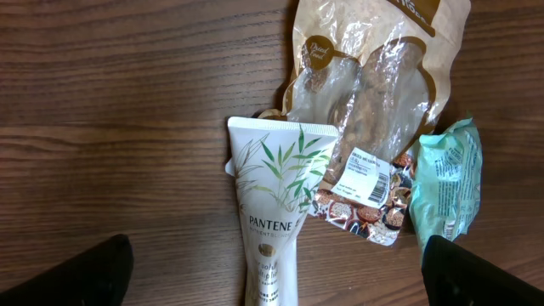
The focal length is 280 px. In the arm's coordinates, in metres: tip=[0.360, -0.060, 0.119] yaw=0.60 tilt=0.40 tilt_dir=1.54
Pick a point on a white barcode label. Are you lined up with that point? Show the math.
White barcode label: pixel (361, 186)
Where the gripper would land: (235, 177)
Offset right in the image: about 0.097 m
Offset up in the image: about -0.008 m
Image right, in the arm's axes = (cos(yaw), sin(yaw)) = (cos(0.60), sin(0.60)) = (0.825, 0.565)
Image up, in the arm's axes = (-sin(yaw), cos(yaw)) = (-0.565, 0.825)
Move = offset right * image right + offset up * image up = 0.097 * (0.825, 0.565) + (-0.008) * (-0.565, 0.825) = (0.085, 0.048) m
Target = tip + move = (0.360, -0.060) + (0.085, 0.048) = (0.445, -0.012) m
Distance to move = sqrt(0.085^2 + 0.048^2) = 0.098 m
Lined up (within 0.02 m)? 0.098 >= 0.02, so no
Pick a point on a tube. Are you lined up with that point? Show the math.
Tube: pixel (282, 150)
Where the gripper would land: (235, 177)
Offset right in the image: about 0.033 m
Offset up in the image: about 0.021 m
Image right, in the arm's axes = (cos(yaw), sin(yaw)) = (cos(0.60), sin(0.60)) = (0.825, 0.565)
Image up, in the arm's axes = (-sin(yaw), cos(yaw)) = (-0.565, 0.825)
Move = offset right * image right + offset up * image up = 0.033 * (0.825, 0.565) + 0.021 * (-0.565, 0.825) = (0.015, 0.036) m
Target = tip + move = (0.360, -0.060) + (0.015, 0.036) = (0.375, -0.024) m
Distance to move = sqrt(0.015^2 + 0.036^2) = 0.039 m
Lined up (within 0.02 m)? 0.039 >= 0.02, so no
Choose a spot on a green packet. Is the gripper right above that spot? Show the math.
Green packet: pixel (444, 206)
Where the gripper would land: (235, 177)
Offset right in the image: about 0.180 m
Offset up in the image: about -0.031 m
Image right, in the arm's axes = (cos(yaw), sin(yaw)) = (cos(0.60), sin(0.60)) = (0.825, 0.565)
Image up, in the arm's axes = (-sin(yaw), cos(yaw)) = (-0.565, 0.825)
Move = offset right * image right + offset up * image up = 0.180 * (0.825, 0.565) + (-0.031) * (-0.565, 0.825) = (0.166, 0.076) m
Target = tip + move = (0.360, -0.060) + (0.166, 0.076) = (0.526, 0.016) m
Distance to move = sqrt(0.166^2 + 0.076^2) = 0.183 m
Lined up (within 0.02 m)? 0.183 >= 0.02, so no
